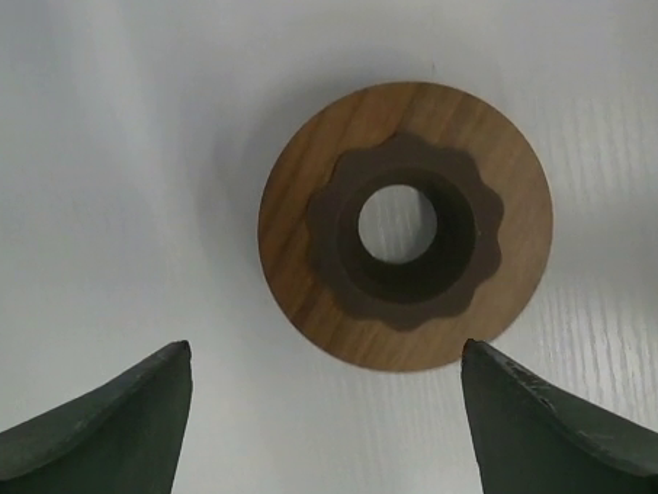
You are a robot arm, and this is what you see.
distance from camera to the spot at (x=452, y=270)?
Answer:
20.0 cm
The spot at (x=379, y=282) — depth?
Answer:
20.4 cm
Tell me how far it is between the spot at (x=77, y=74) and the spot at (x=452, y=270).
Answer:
15.0 cm
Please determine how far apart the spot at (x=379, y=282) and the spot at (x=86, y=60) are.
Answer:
13.0 cm
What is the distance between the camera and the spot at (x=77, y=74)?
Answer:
20.5 cm
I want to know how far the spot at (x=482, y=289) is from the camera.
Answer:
19.7 cm
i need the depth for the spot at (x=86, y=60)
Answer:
20.4 cm
